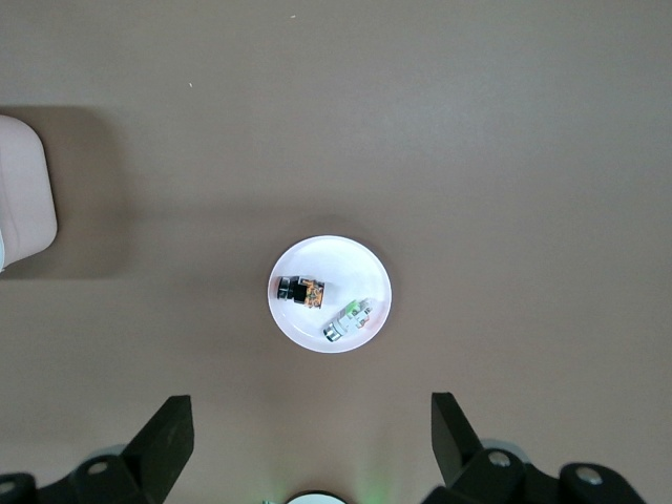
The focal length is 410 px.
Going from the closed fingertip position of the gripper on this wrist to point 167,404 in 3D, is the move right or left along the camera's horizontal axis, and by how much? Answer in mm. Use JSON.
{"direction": "left", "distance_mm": 48}

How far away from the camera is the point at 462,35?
1.732 feet

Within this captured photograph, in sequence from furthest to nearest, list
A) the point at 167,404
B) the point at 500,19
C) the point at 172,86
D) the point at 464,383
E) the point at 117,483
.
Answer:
the point at 464,383, the point at 172,86, the point at 500,19, the point at 167,404, the point at 117,483

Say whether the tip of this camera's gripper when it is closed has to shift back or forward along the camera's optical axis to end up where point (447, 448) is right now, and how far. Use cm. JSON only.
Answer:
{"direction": "back", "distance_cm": 3.9}

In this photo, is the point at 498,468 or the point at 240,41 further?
the point at 240,41

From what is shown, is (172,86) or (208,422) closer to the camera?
(172,86)

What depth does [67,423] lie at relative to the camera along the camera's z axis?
701 mm

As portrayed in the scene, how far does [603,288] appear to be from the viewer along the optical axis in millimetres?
599

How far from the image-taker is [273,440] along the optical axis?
689mm

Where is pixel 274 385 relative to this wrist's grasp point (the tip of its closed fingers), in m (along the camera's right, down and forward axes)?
(-0.094, 0.157, 0.500)

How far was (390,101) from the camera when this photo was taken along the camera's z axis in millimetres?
552

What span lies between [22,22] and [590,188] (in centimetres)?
81.5

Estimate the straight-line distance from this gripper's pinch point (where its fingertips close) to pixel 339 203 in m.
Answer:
0.445

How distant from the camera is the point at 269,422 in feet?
2.236

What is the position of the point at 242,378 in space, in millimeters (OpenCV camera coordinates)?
(-158, 204, 663)

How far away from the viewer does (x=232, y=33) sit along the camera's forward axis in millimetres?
541

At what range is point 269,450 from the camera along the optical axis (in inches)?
27.35

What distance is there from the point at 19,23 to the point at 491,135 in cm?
66.2

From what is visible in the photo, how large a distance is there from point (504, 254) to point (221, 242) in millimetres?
421

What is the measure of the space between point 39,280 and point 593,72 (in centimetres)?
86.6

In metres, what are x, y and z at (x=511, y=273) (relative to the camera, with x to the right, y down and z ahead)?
(0.257, 0.029, 0.601)

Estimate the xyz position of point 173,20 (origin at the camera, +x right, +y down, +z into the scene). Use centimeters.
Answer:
(-22.1, -31.3, 54.0)

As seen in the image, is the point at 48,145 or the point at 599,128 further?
the point at 48,145

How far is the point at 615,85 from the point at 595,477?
60.3cm

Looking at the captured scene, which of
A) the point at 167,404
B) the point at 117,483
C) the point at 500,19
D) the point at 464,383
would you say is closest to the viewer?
the point at 117,483

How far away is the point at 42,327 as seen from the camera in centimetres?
65.8

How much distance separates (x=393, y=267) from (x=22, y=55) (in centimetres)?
59.9
